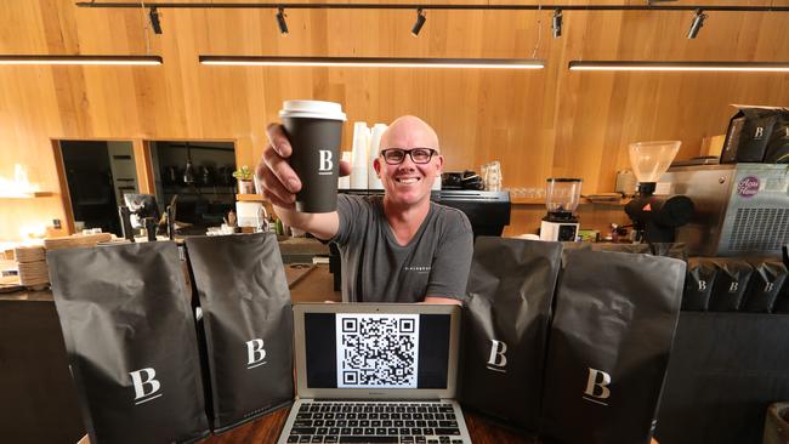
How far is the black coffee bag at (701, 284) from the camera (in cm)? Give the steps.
Opposite edges: (703, 258), (696, 311)
Physical span ~ 27.2 cm
Span in the image = sqrt((703 - 696)**2 + (311 - 258)**2) = 53 px
Focal length ~ 300 px
Distance = focal length * physical span / span in the image = 300 * 27.2 / 53 = 154.0 cm
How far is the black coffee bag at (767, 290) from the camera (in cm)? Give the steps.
Opposite edges: (772, 260), (758, 312)
Physical span ~ 27.8 cm
Span in the image = sqrt((772 - 758)**2 + (312 - 260)**2) = 54 px
Distance = focal length * physical span / span in the image = 300 * 27.8 / 54 = 154.4 cm
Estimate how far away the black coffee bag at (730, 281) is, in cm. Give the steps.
Opposite edges: (730, 258), (730, 311)
Physical span ~ 27.0 cm
Span in the image = 311 - 258 = 53 px
Distance = focal length * physical span / span in the image = 300 * 27.0 / 53 = 152.8 cm
